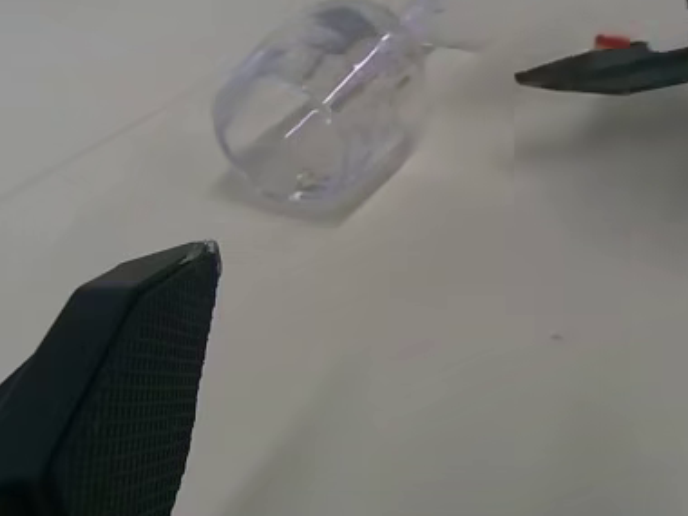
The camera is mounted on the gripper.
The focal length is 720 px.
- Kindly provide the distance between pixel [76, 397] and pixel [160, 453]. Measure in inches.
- 0.8 in or so.
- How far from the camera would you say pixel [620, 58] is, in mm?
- That's 271 mm.
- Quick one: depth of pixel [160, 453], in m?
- Pixel [160, 453] sits about 0.083 m away.
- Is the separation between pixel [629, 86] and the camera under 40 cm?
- Yes
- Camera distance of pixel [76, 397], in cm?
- About 6.6 cm from the camera.
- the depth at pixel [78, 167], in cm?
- Roughly 32.3 cm from the viewpoint.
